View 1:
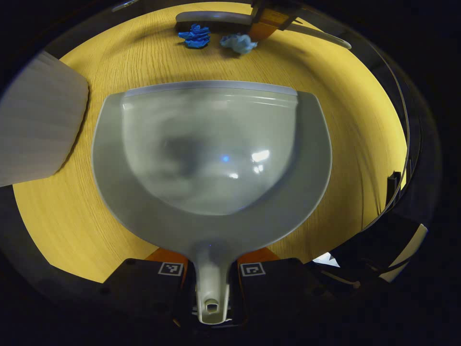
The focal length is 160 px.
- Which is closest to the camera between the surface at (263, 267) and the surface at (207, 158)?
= surface at (263, 267)
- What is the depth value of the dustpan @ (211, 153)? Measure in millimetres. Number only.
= 125
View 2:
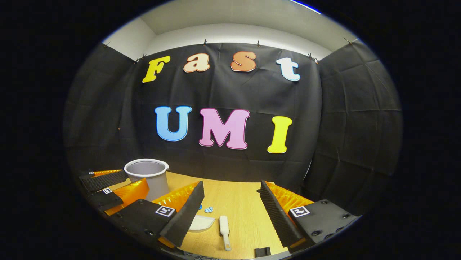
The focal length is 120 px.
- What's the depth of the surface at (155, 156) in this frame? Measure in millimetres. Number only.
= 795
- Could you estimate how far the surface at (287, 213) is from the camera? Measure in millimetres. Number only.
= 60
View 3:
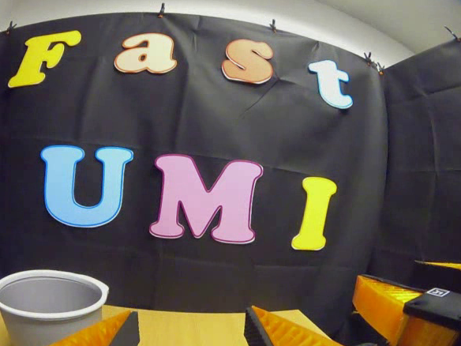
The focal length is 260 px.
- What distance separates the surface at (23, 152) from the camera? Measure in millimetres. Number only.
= 707
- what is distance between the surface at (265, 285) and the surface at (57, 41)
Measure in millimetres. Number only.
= 1447
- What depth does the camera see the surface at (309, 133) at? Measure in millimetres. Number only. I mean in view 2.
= 763
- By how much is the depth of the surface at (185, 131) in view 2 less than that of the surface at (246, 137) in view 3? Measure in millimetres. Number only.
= 124
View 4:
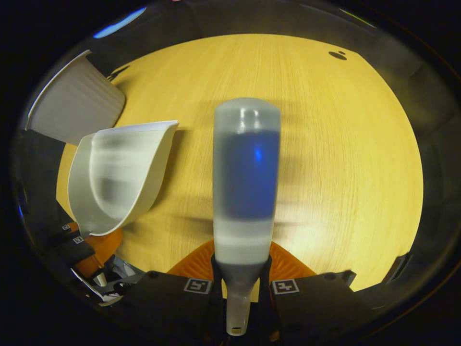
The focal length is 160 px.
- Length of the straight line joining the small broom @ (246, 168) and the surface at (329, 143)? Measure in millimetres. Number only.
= 151
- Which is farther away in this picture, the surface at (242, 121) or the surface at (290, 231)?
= surface at (290, 231)
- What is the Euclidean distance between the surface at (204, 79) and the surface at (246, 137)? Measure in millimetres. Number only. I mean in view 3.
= 290
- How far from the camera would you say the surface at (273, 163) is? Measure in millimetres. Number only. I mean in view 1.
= 133
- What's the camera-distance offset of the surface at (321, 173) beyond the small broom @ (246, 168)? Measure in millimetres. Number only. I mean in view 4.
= 85
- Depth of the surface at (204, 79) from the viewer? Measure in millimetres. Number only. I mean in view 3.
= 887
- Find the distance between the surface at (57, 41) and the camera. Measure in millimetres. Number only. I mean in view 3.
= 776
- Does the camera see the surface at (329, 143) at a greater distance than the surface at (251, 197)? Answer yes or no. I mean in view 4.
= yes
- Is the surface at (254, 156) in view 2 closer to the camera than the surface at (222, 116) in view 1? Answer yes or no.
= no
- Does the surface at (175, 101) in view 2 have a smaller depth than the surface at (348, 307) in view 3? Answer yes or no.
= yes
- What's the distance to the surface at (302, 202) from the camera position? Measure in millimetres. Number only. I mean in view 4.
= 158
